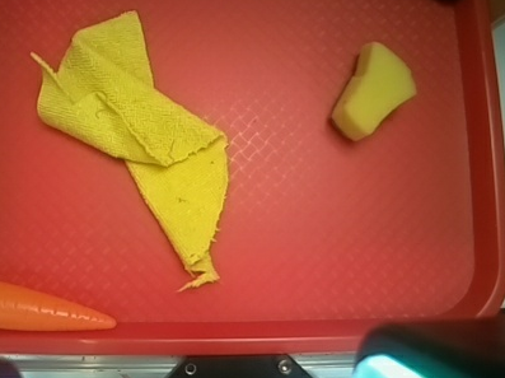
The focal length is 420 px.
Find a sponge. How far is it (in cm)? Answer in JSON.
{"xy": [374, 92], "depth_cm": 27.9}
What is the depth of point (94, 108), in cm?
28.4
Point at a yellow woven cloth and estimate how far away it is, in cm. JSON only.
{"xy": [136, 124], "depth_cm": 28.0}
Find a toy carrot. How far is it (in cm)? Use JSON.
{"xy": [23, 306], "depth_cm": 26.4}
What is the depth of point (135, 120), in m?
0.280
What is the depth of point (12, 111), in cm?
29.4
